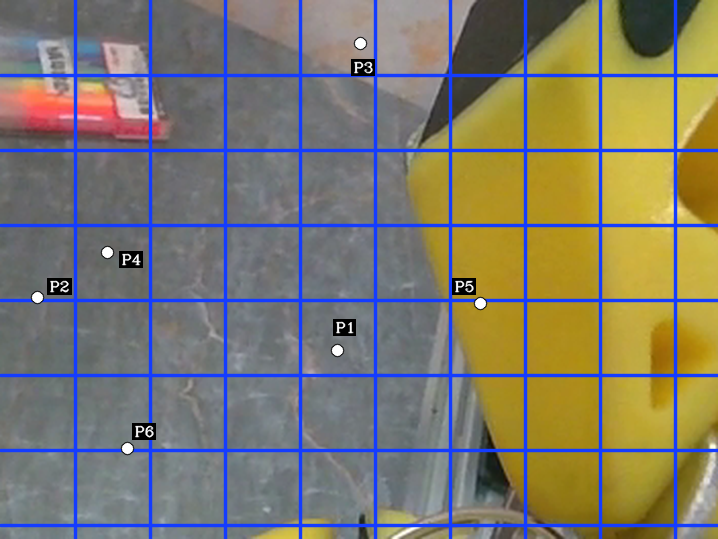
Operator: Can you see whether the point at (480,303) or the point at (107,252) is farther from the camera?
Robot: the point at (107,252)
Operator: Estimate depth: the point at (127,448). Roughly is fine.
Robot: 42 cm
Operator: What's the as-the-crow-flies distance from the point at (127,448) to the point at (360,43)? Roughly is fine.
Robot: 48 cm
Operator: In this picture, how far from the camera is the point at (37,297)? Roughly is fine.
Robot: 46 cm
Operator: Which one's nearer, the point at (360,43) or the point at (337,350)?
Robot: the point at (337,350)
